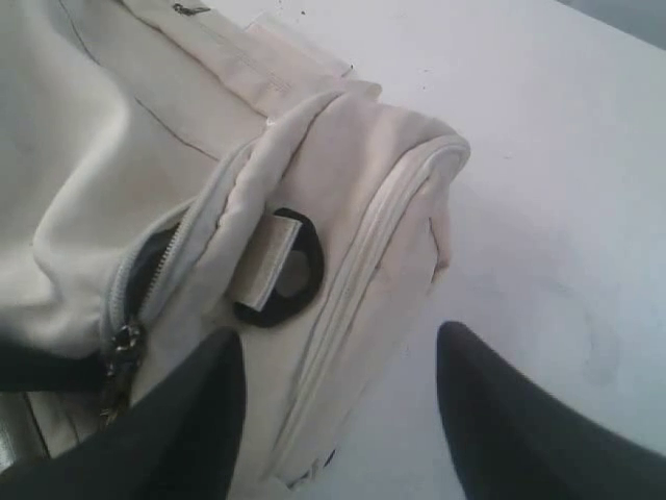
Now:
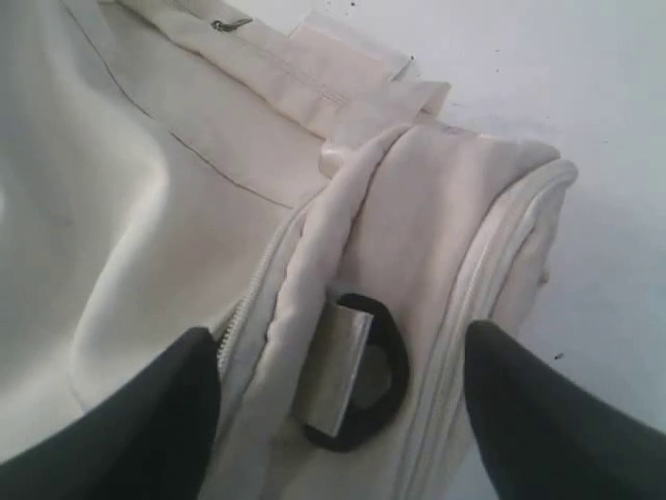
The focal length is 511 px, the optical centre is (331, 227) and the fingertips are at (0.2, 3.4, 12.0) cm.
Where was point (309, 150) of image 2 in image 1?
[254, 125]
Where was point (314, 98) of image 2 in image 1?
[262, 82]
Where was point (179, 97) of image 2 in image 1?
[133, 62]
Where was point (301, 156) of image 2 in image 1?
[245, 128]
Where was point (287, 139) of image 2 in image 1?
[232, 114]
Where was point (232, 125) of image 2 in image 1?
[182, 95]
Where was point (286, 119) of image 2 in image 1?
[235, 96]
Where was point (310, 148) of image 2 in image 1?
[255, 123]
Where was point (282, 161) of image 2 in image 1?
[226, 132]
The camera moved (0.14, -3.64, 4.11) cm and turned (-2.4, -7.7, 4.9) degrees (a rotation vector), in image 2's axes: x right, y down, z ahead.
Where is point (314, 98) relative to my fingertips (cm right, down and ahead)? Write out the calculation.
Same point in image 1: (262, 82)
Lens distortion: small
Corrected for the turn = (262, 82) rotated by (2.4, 7.7, -4.9) degrees = (318, 64)
Shift in y = 64 - 98 = -34 px
Pixels from centre = 64 - 227 = -163 px
Depth = (focal length * move down - pixels from centre * move ahead) / shift = (511 * (-3.64) - (-163) * 4.11) / (-34) = (-1860.04 - (-669.93)) / (-34) = -1190.11 / (-34) = 35.0 cm
Right of the camera = (x - centre x) * depth / focal length = (314 - 331) * 35.0 / 511 = -1.2 cm
Down from the camera = (y - centre y) * depth / focal length = (98 - 227) * 35.0 / 511 = -8.8 cm
Offset = (right, down, depth) - fingertips = (-1.2, -8.8, 35.0) - (0.2, 3.4, 12.0) = (-1.4, -12.2, 23.0) cm
Would the fingertips close on that exact spot? no
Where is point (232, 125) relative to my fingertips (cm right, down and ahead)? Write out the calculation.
Same point in image 1: (182, 95)
Lens distortion: small
Corrected for the turn = (182, 95) rotated by (2.4, 7.7, -4.9) degrees = (242, 86)
Shift in y = 86 - 125 = -39 px
Pixels from centre = 86 - 227 = -141 px
Depth = (focal length * move down - pixels from centre * move ahead) / shift = (511 * (-3.64) - (-141) * 4.11) / (-39) = (-1860.04 - (-579.51)) / (-39) = -1280.53 / (-39) = 32.8 cm
Right of the camera = (x - centre x) * depth / focal length = (232 - 331) * 32.8 / 511 = -6.4 cm
Down from the camera = (y - centre y) * depth / focal length = (125 - 227) * 32.8 / 511 = -6.5 cm
Offset = (right, down, depth) - fingertips = (-6.4, -6.5, 32.8) - (0.2, 3.4, 12.0) = (-6.6, -9.9, 20.8) cm
Would the fingertips close on that exact spot? no
